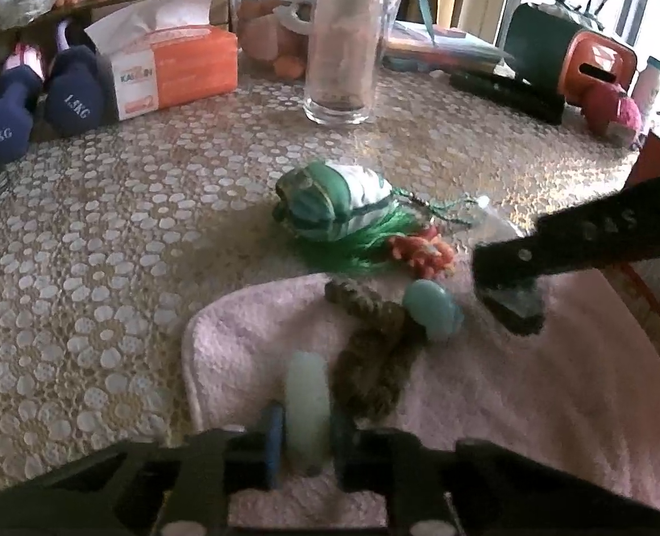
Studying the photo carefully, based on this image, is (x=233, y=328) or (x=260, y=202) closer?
(x=233, y=328)

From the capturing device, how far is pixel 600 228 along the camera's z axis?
0.348ft

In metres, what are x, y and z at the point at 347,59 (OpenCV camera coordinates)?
(0.017, -0.181, 0.335)

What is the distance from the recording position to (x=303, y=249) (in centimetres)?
24.6

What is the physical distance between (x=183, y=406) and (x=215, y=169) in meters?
0.190

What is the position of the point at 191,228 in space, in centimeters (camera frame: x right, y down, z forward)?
(-8.5, -2.5, 25.1)

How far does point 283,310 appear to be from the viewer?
206 mm

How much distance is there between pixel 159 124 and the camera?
0.352m

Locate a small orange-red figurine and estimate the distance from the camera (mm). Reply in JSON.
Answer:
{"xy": [425, 253], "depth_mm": 229}

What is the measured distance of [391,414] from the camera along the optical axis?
0.170 meters

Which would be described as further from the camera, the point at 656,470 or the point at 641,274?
the point at 641,274

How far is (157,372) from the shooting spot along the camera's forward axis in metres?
0.179

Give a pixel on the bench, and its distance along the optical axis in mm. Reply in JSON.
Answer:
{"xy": [64, 276], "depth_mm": 213}

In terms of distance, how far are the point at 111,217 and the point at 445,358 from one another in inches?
8.75

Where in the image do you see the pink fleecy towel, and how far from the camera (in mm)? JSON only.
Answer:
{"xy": [547, 407], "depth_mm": 179}

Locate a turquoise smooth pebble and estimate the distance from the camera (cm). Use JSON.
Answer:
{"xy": [434, 310], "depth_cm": 17.9}

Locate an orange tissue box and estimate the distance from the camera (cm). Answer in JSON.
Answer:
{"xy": [172, 60], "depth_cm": 34.3}

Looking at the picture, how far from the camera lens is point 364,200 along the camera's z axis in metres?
0.225

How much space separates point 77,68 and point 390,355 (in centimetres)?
37.9

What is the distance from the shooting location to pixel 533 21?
505mm

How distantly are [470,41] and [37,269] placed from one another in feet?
2.062

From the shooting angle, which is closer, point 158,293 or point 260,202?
point 158,293

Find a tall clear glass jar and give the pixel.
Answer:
(345, 32)
